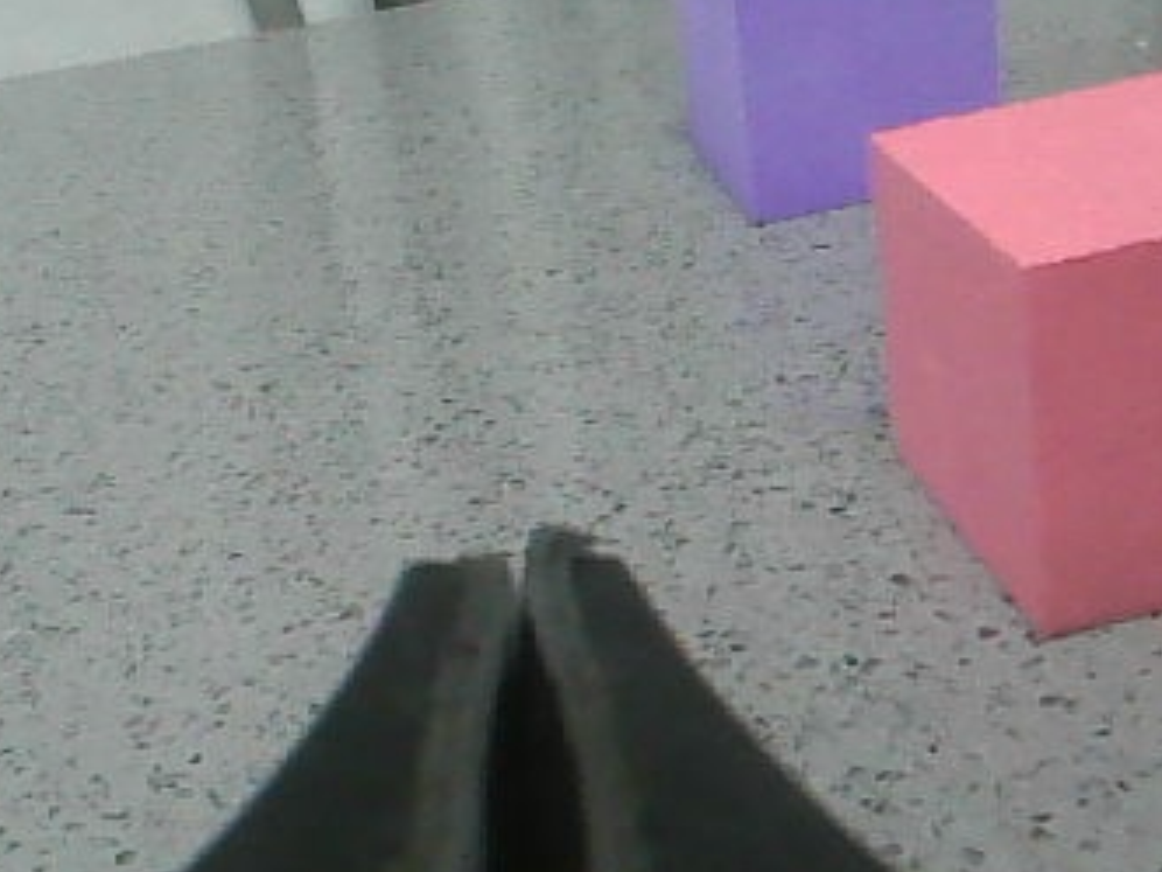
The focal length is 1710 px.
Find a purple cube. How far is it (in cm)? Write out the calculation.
Pixel: (838, 15)
Edge pixels: (687, 70), (996, 30)
Size in pixels = sqrt((996 - 687)**2 + (70 - 30)**2) = 312 px
Actual size ~ 7.4 cm
Distance = focal length * actual size / size in pixels = 1710 * 7.4 / 312 = 40.6 cm
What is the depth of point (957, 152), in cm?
26.3
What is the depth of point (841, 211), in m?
0.397
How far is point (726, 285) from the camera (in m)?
0.370
